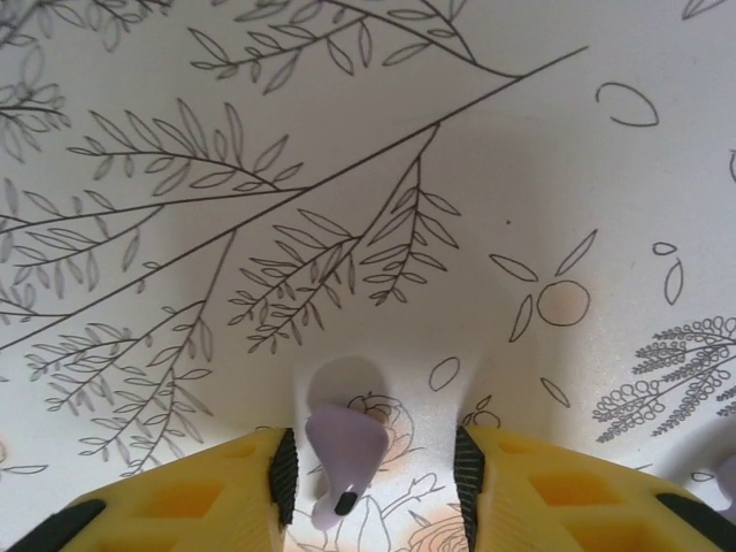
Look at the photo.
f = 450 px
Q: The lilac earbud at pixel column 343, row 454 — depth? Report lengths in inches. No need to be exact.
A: 3 in.
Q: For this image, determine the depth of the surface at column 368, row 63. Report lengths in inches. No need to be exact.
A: 3 in.
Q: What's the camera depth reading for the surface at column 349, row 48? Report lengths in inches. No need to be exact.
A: 3 in.
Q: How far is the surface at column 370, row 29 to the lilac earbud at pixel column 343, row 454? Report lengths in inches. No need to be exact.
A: 3 in.
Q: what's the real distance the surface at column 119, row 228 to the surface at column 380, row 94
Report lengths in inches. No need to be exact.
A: 2 in.
